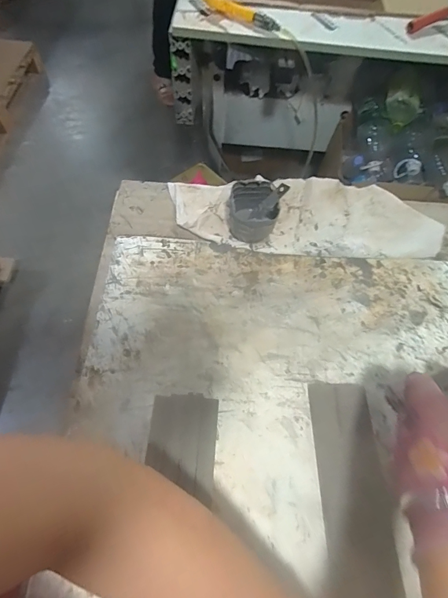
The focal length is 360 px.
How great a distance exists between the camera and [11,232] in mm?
1775

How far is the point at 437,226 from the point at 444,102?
107.9cm

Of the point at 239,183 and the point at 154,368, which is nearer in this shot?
the point at 154,368

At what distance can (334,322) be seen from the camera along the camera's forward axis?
45.6 cm

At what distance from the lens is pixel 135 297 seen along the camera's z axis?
0.46m

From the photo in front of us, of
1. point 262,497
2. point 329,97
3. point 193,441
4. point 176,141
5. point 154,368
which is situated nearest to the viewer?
point 193,441

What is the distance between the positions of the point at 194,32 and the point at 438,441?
0.95m

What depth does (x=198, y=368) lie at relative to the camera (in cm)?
41.6

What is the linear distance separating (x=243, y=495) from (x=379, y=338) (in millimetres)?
247

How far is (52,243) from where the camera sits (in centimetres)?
183.6

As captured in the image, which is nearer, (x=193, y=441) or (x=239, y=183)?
(x=193, y=441)

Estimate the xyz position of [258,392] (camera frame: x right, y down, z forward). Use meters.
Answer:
(0.039, 0.107, 0.408)

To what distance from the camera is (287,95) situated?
1.27 meters

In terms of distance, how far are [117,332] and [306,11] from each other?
94.0 cm

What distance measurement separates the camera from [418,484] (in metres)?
0.25

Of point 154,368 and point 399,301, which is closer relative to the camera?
point 154,368

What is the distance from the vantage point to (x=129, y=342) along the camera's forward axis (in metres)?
0.42

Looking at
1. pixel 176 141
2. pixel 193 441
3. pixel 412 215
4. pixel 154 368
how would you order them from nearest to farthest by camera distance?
pixel 193 441 → pixel 154 368 → pixel 412 215 → pixel 176 141

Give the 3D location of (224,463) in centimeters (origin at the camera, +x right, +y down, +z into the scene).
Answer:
(0.0, 17.1, 37.1)

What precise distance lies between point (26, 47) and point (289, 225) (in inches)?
100.29

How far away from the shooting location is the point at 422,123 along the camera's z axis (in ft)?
4.08

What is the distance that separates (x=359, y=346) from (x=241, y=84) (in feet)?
3.72

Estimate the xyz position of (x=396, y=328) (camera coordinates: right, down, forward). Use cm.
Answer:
(22.0, 3.8, 45.8)
